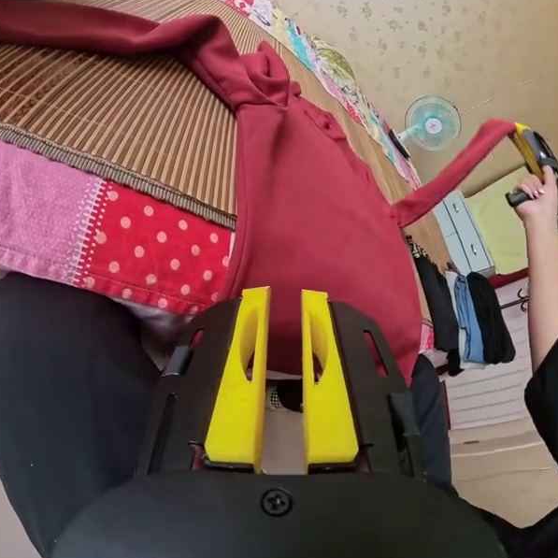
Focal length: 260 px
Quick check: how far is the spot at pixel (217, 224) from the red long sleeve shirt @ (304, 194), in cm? Roughly 16.8 centimeters.
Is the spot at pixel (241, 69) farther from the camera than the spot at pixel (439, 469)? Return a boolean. False
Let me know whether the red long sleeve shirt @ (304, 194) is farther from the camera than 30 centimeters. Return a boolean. True
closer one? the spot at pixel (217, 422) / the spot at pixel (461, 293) The spot at pixel (217, 422).
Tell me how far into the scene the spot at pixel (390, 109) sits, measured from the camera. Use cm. Roughly 183.1 centimeters.
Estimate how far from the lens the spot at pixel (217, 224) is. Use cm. Roughly 25.3 centimeters.
